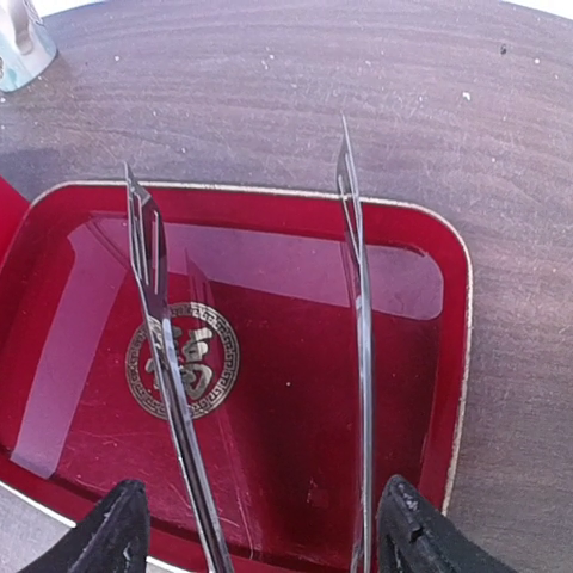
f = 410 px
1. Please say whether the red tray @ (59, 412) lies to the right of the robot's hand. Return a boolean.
False
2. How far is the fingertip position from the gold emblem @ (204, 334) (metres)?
The gap is 0.098 m.
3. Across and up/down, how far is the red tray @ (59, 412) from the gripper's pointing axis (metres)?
It's 0.099 m to the left and 0.044 m down in the gripper's frame.
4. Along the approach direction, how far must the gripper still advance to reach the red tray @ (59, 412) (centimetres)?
I'd say 7.6 cm.
